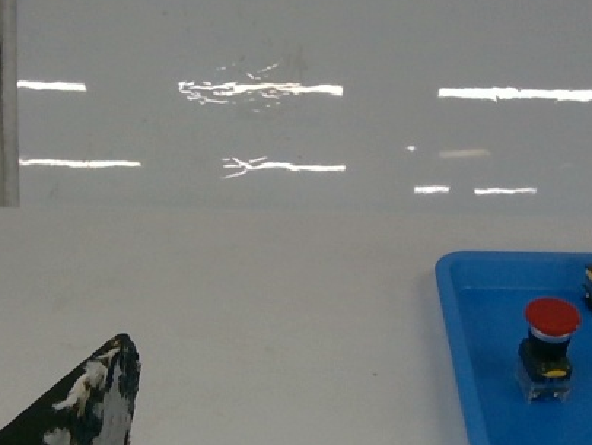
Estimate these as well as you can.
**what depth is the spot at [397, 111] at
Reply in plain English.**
Its depth is about 70.6 cm.

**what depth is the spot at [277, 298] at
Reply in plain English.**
Its depth is about 57.0 cm.

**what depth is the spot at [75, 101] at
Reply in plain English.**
Its depth is about 74.8 cm.

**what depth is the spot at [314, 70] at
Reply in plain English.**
Its depth is about 71.2 cm.

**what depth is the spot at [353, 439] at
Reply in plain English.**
Its depth is about 41.6 cm.

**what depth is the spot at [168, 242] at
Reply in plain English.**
Its depth is about 67.0 cm.

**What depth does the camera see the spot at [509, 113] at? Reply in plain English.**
I'd say 69.1 cm.

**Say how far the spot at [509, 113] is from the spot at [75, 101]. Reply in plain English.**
Around 53.4 cm, point to point.

